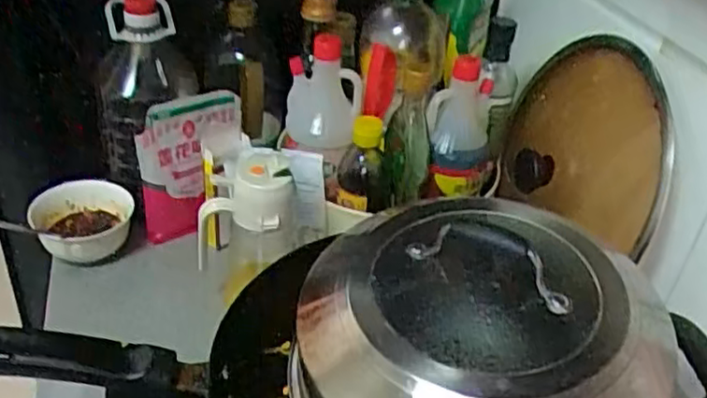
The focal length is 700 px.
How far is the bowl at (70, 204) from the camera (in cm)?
81.9
